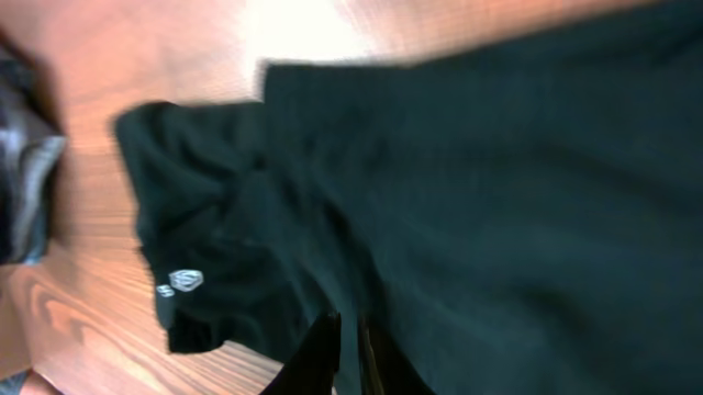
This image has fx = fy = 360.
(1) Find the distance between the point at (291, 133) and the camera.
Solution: approx. 191 millimeters
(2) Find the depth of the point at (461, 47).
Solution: approx. 147 millimeters
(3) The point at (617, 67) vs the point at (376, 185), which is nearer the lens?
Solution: the point at (617, 67)
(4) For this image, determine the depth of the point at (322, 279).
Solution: approx. 193 millimeters
